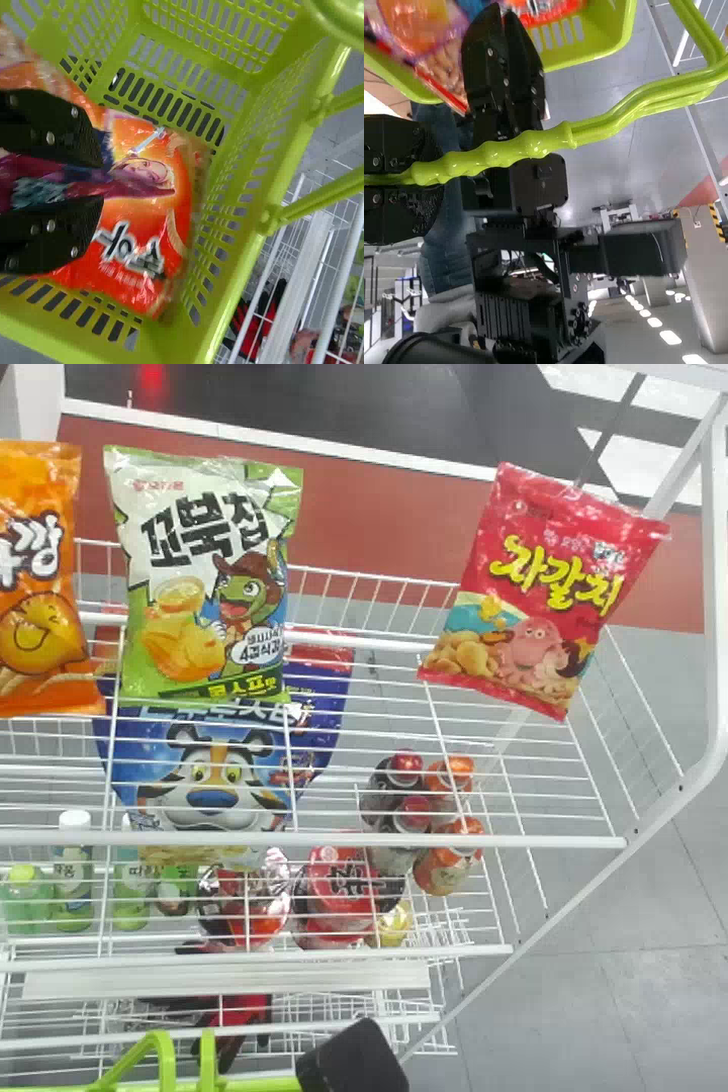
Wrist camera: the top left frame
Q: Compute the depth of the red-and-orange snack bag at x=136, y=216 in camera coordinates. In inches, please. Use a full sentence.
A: Relative to the camera, the red-and-orange snack bag at x=136, y=216 sits at a depth of 9.1 inches.
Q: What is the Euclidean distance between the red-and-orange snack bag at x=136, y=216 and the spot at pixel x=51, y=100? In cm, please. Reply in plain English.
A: Straight-line distance, the red-and-orange snack bag at x=136, y=216 to the spot at pixel x=51, y=100: 11.6 centimeters.
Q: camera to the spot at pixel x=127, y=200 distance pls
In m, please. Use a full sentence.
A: The spot at pixel x=127, y=200 appears at a camera distance of 0.232 meters.
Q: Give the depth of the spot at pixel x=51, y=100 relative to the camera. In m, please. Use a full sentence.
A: The distance from the camera to the spot at pixel x=51, y=100 is 0.136 meters.
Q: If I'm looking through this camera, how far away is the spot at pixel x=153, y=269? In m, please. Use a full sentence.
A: From the viewpoint of this photo, the spot at pixel x=153, y=269 is 0.232 meters away.
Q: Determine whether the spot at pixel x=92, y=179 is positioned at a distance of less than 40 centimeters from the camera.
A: yes
